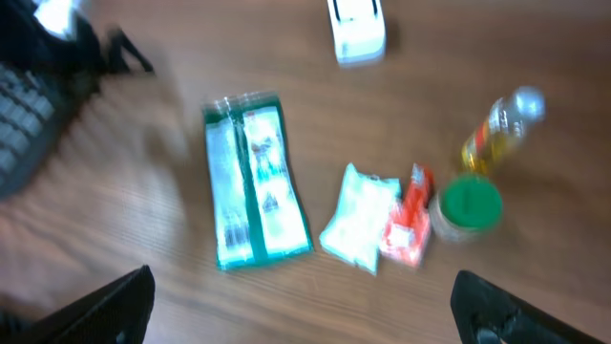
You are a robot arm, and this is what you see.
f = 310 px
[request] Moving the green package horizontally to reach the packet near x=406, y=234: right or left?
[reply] Right
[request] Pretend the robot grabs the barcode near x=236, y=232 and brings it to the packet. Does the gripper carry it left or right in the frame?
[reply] Right
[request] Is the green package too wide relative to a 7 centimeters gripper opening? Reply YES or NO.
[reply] YES
